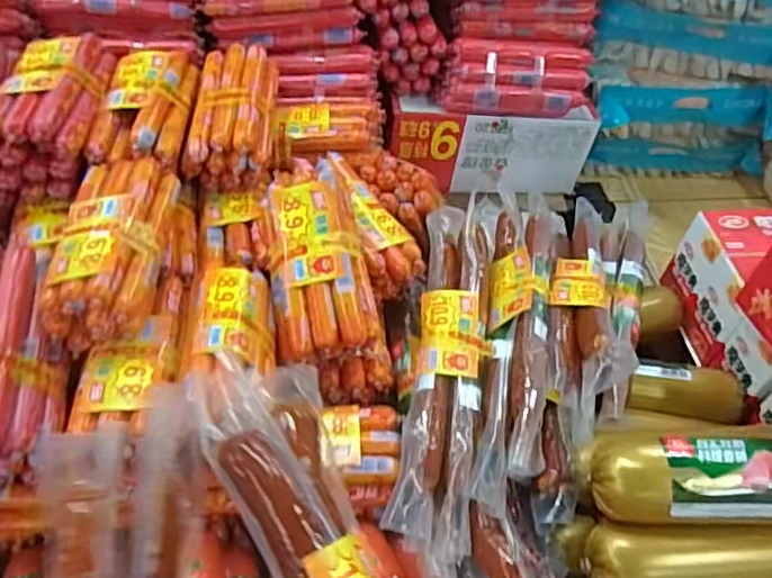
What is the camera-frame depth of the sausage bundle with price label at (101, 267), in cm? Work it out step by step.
Edge pixels: (139, 157), (80, 353)
Physical span across the line of sight ~ 16.1 cm
Span in pixels = sqrt((139 - 80)**2 + (353 - 157)**2) = 205 px
Focal length ~ 670 px
Distance = focal length * physical span / span in pixels = 670 * 16.1 / 205 = 52.6 cm
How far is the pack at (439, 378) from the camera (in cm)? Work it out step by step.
Edge pixels: (449, 206), (423, 554)
Physical span across the line of sight ~ 29.3 cm
Span in pixels = sqrt((449 - 423)**2 + (554 - 206)**2) = 349 px
Distance = focal length * physical span / span in pixels = 670 * 29.3 / 349 = 56.2 cm
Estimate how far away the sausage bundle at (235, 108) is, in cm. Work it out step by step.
Edge pixels: (241, 43), (223, 191)
Physical span across the line of sight ~ 14.6 cm
Span in pixels = sqrt((241 - 223)**2 + (191 - 43)**2) = 149 px
Distance = focal length * physical span / span in pixels = 670 * 14.6 / 149 = 65.7 cm
